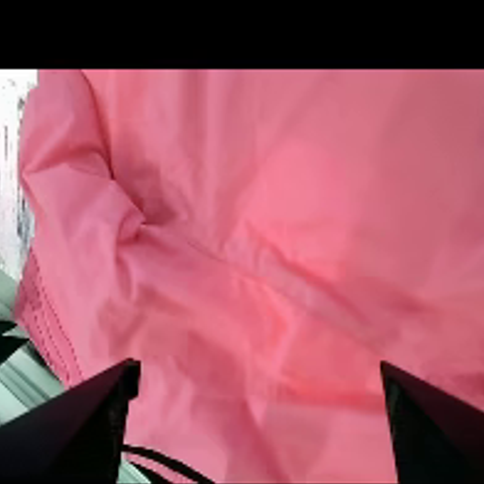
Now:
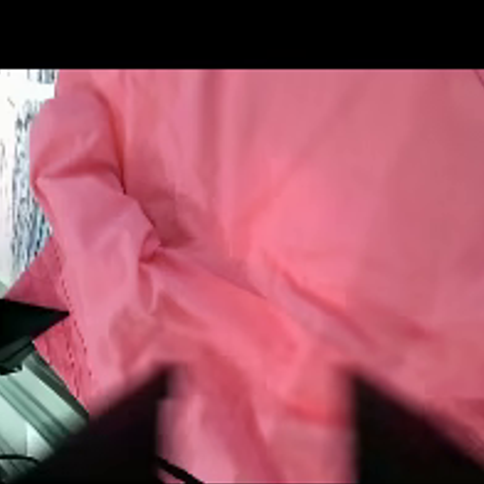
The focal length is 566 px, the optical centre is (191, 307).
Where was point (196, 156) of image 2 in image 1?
[179, 129]
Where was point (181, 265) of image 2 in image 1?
[167, 243]
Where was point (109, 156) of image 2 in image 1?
[94, 138]
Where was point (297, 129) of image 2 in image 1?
[282, 94]
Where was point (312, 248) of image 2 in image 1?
[300, 219]
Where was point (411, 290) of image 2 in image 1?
[404, 259]
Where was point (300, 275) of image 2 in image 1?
[288, 249]
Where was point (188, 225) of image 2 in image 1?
[174, 202]
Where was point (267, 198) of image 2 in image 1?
[253, 169]
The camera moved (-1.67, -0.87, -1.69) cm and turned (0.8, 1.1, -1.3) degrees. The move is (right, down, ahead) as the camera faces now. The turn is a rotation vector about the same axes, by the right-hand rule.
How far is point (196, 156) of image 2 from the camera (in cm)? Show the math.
In image 1: (179, 129)
Lens distortion: small
Without the rotation = (179, 129) rotated by (-0.8, -1.1, 1.3) degrees = (172, 137)
Disparity in x = 172 - 196 = -24 px
Pixels from centre = 172 - 191 = -19 px
Depth = (focal length · move right - pixels from centre · move ahead) / disparity = (566 · (-1.67) - (-19) · (-1.69)) / (-24) = (-945.22 - 32.11) / (-24) = -977.33 / (-24) = 40.7 cm
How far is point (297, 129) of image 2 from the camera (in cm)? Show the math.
In image 1: (282, 94)
Lens distortion: small
Without the rotation = (282, 94) rotated by (-0.8, -1.1, 1.3) degrees = (275, 106)
Disparity in y = 106 - 129 = -23 px
Pixels from centre = 106 - 307 = -201 px
Depth = (focal length · move down - pixels from centre · move ahead) / disparity = (566 · (-0.87) - (-201) · (-1.69)) / (-23) = (-492.42 - 339.69) / (-23) = -832.11 / (-23) = 36.2 cm
